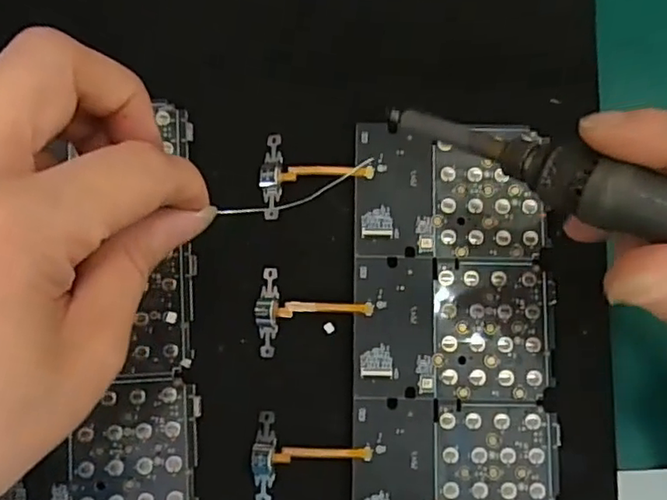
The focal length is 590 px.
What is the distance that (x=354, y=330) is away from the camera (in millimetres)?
236

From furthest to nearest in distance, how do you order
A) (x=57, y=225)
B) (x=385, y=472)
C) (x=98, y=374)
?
(x=385, y=472), (x=98, y=374), (x=57, y=225)

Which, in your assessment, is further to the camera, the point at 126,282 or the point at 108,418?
the point at 108,418

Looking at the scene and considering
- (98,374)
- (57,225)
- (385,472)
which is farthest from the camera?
(385,472)

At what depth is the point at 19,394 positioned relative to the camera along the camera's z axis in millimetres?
138

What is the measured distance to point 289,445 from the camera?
0.764ft

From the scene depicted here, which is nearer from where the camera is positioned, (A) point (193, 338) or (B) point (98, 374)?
(B) point (98, 374)

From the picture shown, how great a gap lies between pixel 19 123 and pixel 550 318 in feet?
0.645

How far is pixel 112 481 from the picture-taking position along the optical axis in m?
0.229

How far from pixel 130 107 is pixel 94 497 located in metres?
0.152

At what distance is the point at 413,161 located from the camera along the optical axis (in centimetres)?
24.4

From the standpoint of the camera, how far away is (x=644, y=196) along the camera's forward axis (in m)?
0.156

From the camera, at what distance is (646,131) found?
0.155m

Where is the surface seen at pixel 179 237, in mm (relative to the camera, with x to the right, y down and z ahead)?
(-48, -4, 183)

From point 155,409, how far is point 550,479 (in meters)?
0.156

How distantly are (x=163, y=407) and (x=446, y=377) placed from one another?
4.39 inches

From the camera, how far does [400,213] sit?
24.2 cm

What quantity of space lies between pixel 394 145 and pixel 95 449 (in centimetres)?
16.8

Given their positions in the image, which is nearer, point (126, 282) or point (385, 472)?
point (126, 282)

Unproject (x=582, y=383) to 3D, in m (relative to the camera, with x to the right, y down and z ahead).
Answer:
(0.100, 0.054, 0.239)

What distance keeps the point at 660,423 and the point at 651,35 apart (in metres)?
0.372

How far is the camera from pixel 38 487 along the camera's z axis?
0.228 metres

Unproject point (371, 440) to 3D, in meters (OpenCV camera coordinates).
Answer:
(0.015, 0.074, 0.231)
